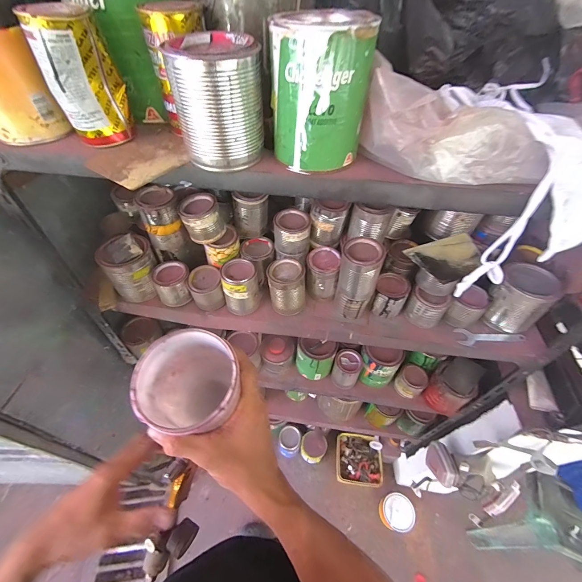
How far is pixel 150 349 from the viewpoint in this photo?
0.287 metres

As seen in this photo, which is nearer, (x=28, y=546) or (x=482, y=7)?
(x=28, y=546)

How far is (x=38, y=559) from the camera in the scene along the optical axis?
0.968ft

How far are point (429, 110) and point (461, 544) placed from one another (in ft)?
5.231

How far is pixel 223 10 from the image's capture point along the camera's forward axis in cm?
33.4

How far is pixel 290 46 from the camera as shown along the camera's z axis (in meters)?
0.264

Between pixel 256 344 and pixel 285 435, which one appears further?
pixel 285 435

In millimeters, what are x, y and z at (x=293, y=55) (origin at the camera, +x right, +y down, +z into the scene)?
(3, -224, 269)

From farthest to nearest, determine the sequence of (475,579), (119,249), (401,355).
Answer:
(475,579) → (401,355) → (119,249)

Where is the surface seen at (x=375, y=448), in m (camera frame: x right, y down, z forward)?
(0.380, 0.706, 1.264)

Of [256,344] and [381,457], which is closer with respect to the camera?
[256,344]

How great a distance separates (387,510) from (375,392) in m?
0.708

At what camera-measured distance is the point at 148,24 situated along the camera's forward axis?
318 millimetres

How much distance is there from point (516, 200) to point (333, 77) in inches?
9.89

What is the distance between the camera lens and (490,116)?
29.4cm

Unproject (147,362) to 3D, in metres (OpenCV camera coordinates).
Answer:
(-0.147, 0.074, 0.289)

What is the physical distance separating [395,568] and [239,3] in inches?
67.60

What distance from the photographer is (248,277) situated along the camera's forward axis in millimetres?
557

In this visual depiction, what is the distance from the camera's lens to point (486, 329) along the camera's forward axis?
59.2 centimetres

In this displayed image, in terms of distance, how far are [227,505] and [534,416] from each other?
1.220m

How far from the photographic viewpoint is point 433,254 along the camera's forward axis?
1.759 ft

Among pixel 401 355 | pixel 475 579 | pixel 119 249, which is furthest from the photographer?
pixel 475 579

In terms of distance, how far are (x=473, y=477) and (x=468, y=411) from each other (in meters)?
0.167
